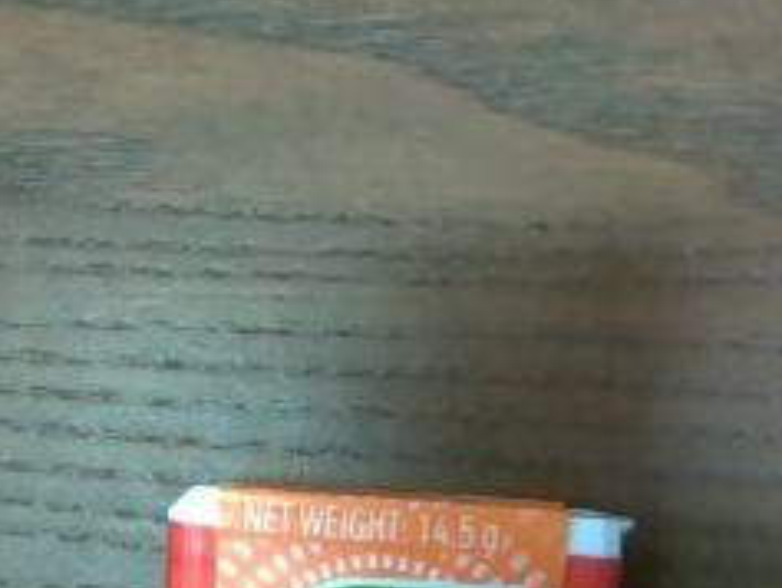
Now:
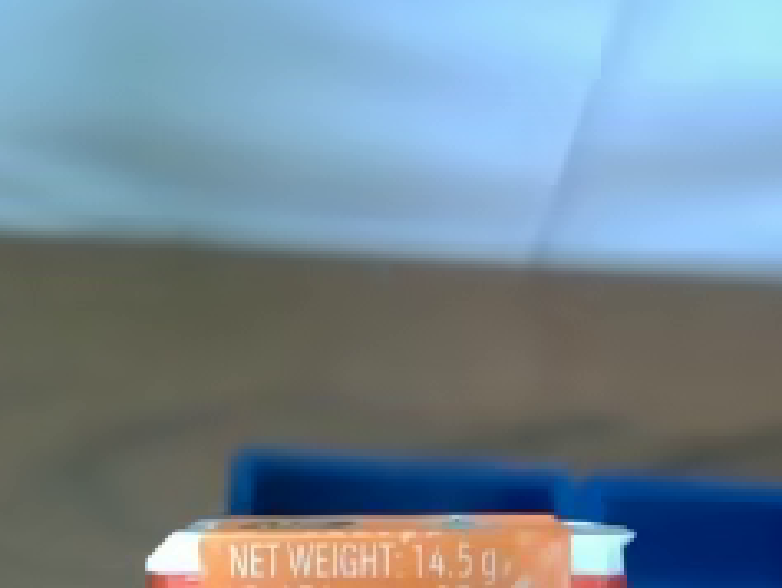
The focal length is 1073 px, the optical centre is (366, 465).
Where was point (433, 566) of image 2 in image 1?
moved
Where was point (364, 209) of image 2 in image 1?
out of view
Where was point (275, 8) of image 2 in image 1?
out of view
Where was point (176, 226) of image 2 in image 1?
out of view
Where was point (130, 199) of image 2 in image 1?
out of view
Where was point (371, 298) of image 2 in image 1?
out of view
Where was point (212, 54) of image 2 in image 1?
out of view
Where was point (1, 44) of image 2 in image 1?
out of view
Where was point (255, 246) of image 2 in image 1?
out of view
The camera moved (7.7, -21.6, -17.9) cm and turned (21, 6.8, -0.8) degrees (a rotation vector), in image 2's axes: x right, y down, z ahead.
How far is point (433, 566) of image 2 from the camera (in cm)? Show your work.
Same point in image 1: it moved, so can't triangulate
Estimated depth ≈ 7.7 cm
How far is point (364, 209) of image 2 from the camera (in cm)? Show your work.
Same point in image 1: out of view, so can't triangulate
Estimated depth ≈ 37.8 cm
